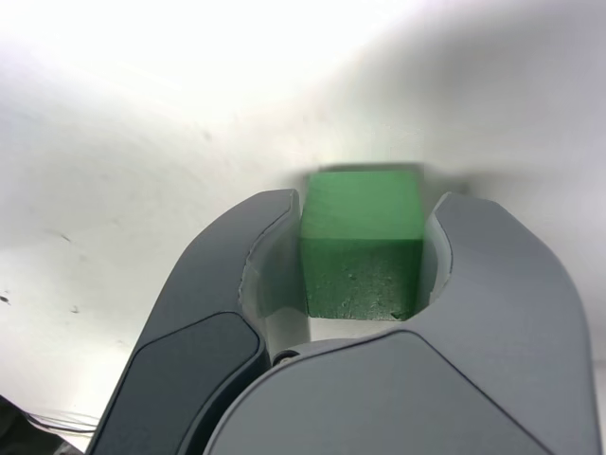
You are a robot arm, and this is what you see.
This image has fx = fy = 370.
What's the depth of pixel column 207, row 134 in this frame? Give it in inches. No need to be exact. 6
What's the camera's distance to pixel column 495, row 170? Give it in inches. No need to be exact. 6
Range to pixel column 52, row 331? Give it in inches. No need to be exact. 12
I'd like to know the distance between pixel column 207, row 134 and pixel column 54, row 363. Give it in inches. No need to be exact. 12
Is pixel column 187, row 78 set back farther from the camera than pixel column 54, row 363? no
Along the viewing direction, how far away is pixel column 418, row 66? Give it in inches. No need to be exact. 5
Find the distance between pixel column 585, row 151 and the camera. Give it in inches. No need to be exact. 5
